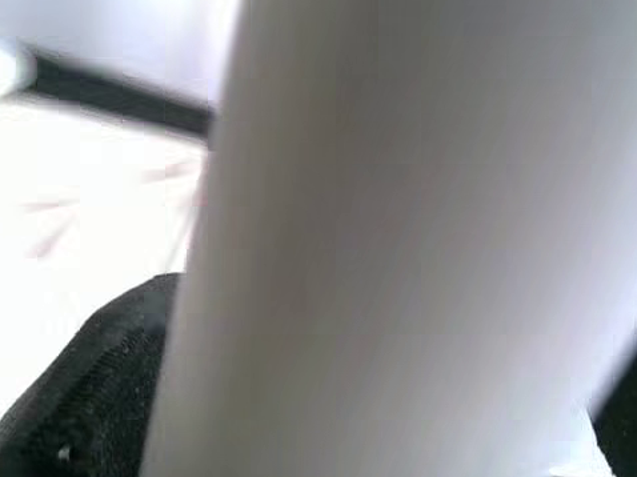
As seen in the photo, which lies farther from the camera: the spot at [320, 79] or the spot at [153, 343]? Answer in JSON.
Answer:
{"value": "spot at [153, 343]"}
I need the actual distance from the spot at [455, 141] to the spot at [153, 343], not the on-screen one. In metres, please. Answer in JSON.
Answer:
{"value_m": 0.047}
How far is the spot at [420, 109] to the spot at [320, 79] in metres? Answer in JSON.
Answer:
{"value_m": 0.010}
Let me know the depth of the spot at [324, 131]. In metres, please. Answer in JSON.
Answer:
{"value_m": 0.053}
How far is the spot at [455, 141] from me, looking through this camera in metres? Answer in JSON.
Answer:
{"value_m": 0.051}
In three-dimensional space, how far apart are the spot at [324, 131] and the spot at [353, 83] in metres? Answer in JSON.
Answer:
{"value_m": 0.005}
Where along the depth axis is the spot at [353, 83], counting from the camera in metres? Answer in JSON.
Answer:
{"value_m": 0.052}
Which of these two is further from the camera: the spot at [633, 453], the spot at [420, 109]? Answer in JSON.
Answer:
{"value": "spot at [633, 453]"}
